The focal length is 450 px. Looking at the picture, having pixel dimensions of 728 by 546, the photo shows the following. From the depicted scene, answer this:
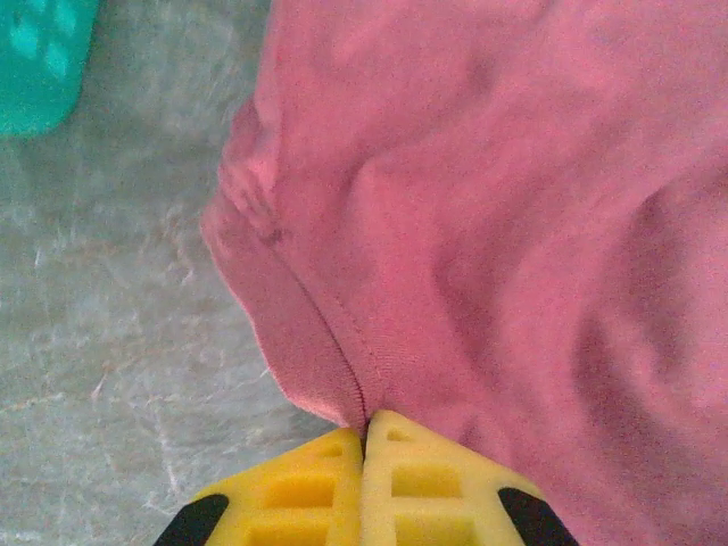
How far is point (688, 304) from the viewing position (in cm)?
12.2

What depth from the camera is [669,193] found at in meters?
0.123

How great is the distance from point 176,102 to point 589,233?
12.5 cm

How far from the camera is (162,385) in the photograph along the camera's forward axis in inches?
5.37

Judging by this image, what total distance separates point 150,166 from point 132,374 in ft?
0.209

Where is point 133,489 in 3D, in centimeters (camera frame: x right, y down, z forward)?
(-7.1, 6.8, 13.9)

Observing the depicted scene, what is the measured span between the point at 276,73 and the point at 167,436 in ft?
0.370

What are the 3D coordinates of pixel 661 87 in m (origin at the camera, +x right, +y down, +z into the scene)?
(0.082, -0.051, 0.120)

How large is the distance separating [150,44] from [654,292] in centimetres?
16.1

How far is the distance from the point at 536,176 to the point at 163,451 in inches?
5.42

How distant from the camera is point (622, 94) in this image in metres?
0.121

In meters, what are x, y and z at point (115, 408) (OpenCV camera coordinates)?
(-0.076, 0.042, 0.138)

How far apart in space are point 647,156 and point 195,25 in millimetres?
134

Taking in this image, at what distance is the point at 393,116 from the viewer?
124 mm

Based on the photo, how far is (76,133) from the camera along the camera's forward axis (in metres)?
0.134

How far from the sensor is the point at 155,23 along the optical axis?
0.131 m

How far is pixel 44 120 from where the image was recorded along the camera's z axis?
121 millimetres

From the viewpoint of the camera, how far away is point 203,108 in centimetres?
13.1
